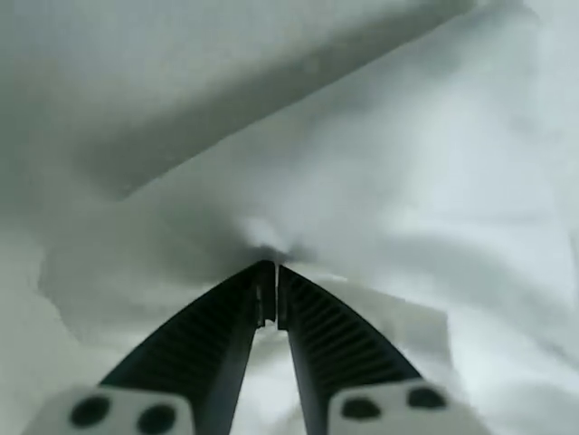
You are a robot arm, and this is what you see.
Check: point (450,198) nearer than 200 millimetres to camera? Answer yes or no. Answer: yes
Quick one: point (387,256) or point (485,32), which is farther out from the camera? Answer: point (387,256)
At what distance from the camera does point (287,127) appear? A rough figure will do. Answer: 129 millimetres
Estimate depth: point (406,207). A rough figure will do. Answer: 140 millimetres
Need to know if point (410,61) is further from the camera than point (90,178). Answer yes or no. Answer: no
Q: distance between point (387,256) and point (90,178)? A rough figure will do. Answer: 107 millimetres
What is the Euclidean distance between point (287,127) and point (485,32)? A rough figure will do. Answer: 61 millimetres
